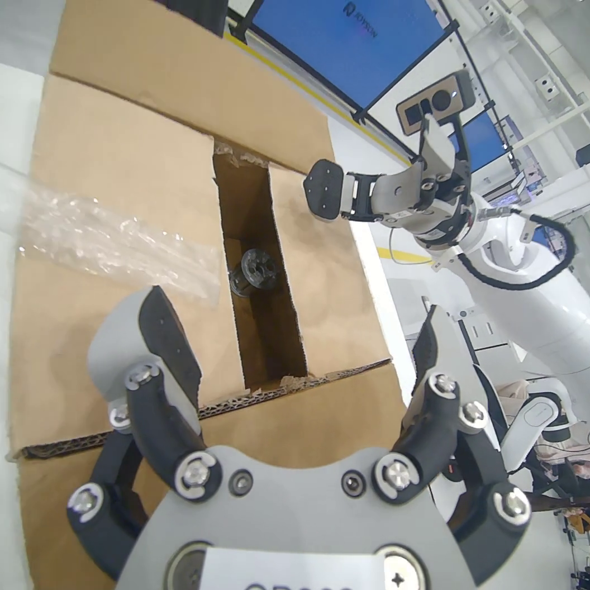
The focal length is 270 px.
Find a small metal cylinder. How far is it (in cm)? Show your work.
Position in the image: (257, 271)
Endpoints: (246, 252), (258, 290)
Apparent span = sqrt((258 - 246)^2 + (290 - 252)^2) = 40 px
Physical span ≈ 5.3 cm
Depth = focal length * physical span / apparent span = 270 * 5.3 / 40 = 35.8 cm
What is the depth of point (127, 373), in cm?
7.9
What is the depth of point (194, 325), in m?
0.169
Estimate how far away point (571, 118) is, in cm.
401.3
